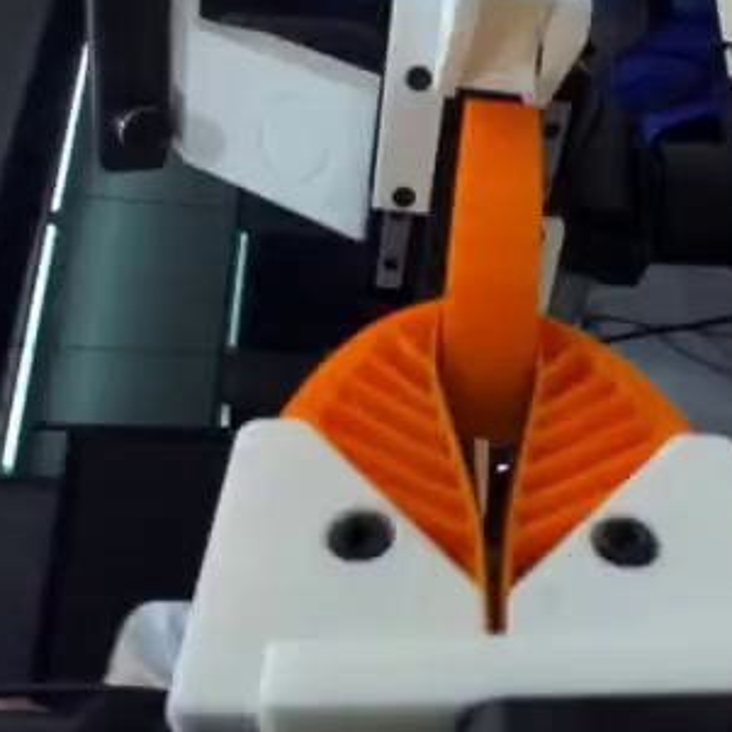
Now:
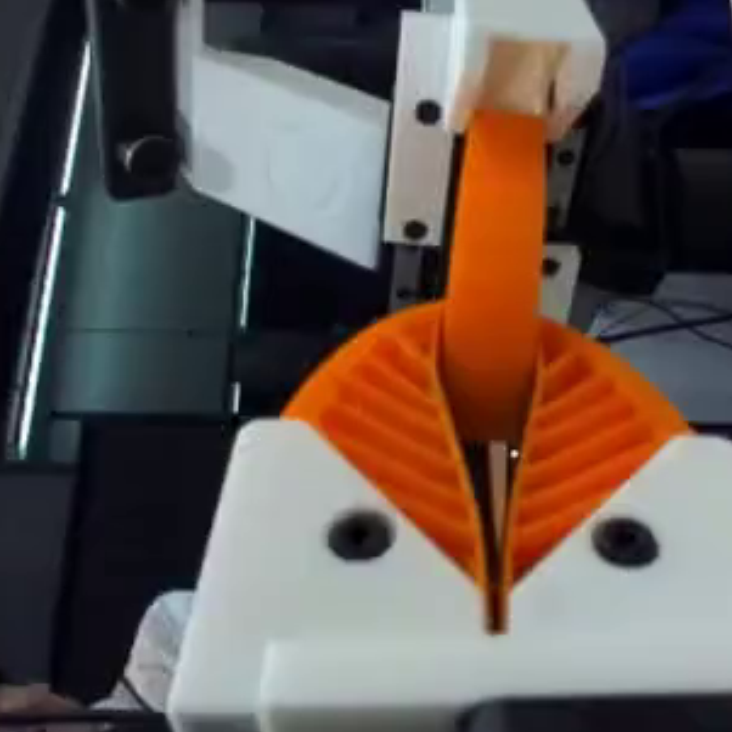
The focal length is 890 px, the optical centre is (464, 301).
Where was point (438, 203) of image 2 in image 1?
[428, 168]
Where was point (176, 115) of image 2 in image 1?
[170, 87]
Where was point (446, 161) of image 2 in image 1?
[436, 126]
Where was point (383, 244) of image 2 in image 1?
[371, 212]
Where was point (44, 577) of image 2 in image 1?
[26, 591]
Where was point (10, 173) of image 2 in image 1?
[3, 185]
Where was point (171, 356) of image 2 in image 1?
[159, 372]
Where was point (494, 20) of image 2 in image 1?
out of view
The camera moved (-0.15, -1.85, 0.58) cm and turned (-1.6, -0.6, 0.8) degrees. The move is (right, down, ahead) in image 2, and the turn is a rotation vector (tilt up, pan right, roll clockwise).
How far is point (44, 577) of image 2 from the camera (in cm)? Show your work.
In image 1: (26, 591)
Lens distortion: small
With the camera's turn undone = (26, 591) rotated by (1.6, 0.6, -0.8) degrees = (45, 568)
Shift in y = 568 − 577 = -9 px, too small to triangulate
Estimated depth ≈ 203.8 cm
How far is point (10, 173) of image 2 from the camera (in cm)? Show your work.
In image 1: (3, 185)
Lens distortion: small
With the camera's turn undone = (3, 185) rotated by (1.6, 0.6, -0.8) degrees = (11, 167)
Shift in y = 167 − 173 = -6 px, too small to triangulate
Estimated depth ≈ 258.8 cm
